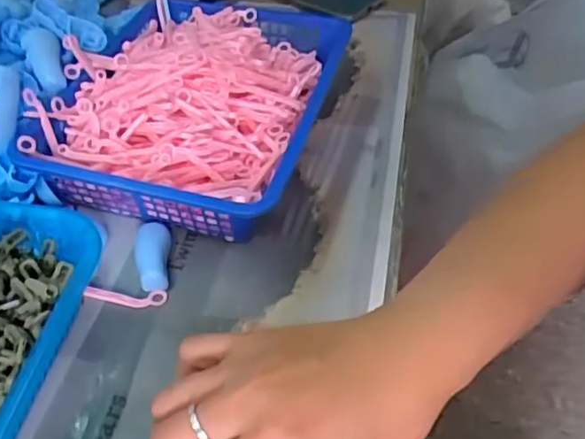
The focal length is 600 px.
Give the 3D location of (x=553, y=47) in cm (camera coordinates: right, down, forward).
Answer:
(41.2, -27.1, 103.2)

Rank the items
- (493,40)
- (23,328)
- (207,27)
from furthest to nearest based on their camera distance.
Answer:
(493,40) > (207,27) > (23,328)

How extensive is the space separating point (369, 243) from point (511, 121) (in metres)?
0.45

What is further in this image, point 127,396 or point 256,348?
point 127,396

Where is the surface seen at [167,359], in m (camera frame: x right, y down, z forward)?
(-0.083, 0.093, 0.383)

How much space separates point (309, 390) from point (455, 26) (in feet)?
4.14

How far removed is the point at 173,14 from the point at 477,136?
440 millimetres

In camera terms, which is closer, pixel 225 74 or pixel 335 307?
pixel 335 307

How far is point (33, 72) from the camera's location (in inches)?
19.49

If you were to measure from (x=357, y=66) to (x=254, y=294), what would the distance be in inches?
13.50

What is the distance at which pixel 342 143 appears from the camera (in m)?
0.56

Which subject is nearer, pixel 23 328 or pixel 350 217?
pixel 23 328

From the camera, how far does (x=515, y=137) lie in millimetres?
842

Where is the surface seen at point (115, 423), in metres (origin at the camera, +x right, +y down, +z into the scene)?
(-0.108, 0.125, 0.348)

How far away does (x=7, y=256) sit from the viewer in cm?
37.0

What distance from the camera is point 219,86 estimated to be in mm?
507

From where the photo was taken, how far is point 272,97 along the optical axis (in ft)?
1.71

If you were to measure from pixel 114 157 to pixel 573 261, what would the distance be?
0.33 metres

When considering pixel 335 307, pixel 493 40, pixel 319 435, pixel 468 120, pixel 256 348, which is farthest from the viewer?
pixel 493 40

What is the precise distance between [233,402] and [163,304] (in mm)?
193

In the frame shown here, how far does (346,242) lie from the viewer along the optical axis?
47.1 cm

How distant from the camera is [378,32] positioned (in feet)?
2.42

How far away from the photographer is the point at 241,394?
0.774ft
